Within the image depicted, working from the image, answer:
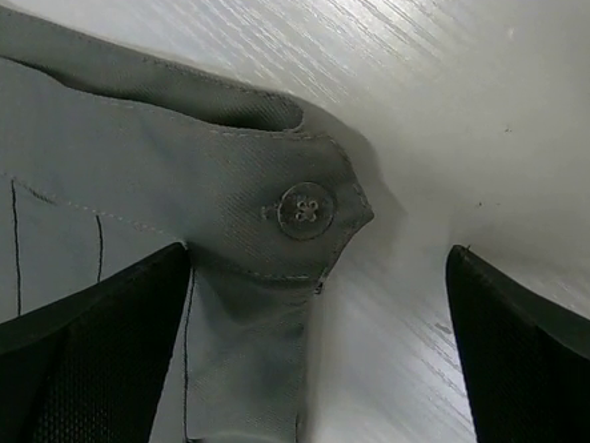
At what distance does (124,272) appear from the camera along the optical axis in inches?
4.87

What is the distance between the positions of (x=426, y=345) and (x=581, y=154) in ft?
0.239

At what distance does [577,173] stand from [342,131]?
0.063m

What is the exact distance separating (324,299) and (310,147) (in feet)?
0.190

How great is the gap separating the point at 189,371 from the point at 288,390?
1.27 inches

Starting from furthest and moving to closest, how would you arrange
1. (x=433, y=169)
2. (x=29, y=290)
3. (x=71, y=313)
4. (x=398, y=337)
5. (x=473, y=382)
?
(x=29, y=290)
(x=398, y=337)
(x=433, y=169)
(x=473, y=382)
(x=71, y=313)

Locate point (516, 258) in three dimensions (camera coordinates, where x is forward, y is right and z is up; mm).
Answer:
(142, 62, -10)

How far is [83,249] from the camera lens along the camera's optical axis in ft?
0.582

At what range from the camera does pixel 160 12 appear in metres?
0.153

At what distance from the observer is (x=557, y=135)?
12.7cm

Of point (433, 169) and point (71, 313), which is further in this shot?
point (433, 169)

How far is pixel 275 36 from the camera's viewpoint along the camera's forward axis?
5.67 inches

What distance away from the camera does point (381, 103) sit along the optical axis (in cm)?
14.0

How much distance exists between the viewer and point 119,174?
0.524 ft

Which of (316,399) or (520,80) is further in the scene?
(316,399)

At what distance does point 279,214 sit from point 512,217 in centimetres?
6.3

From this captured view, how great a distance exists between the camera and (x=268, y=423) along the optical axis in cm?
17.8

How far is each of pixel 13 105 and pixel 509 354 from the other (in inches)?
6.51

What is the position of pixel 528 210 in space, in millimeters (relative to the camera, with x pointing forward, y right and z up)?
(136, 63, 3)

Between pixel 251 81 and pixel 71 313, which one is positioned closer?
pixel 71 313

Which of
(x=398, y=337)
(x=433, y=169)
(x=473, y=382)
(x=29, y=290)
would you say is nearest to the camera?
(x=473, y=382)

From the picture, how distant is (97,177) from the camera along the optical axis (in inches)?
6.45

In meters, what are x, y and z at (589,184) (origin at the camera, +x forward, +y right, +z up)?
(0.129, 0.076, 0.010)
